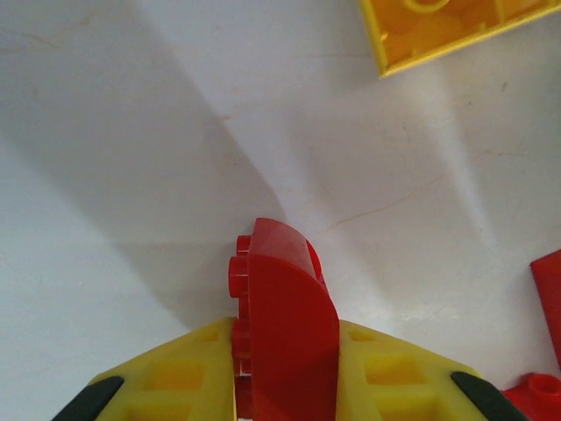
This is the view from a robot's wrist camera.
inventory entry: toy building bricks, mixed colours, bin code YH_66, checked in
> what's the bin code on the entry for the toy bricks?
the bin code is YH_66.
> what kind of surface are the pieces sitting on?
a scuffed whitish surface
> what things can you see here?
red and yellow toy bricks, yellow gripper fingers
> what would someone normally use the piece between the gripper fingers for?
it's a toy brick for snapping together with others to build things.
> What's the distance to the surface at (x=397, y=36) from the camera position? Round it.
The camera is 7cm from the surface at (x=397, y=36).
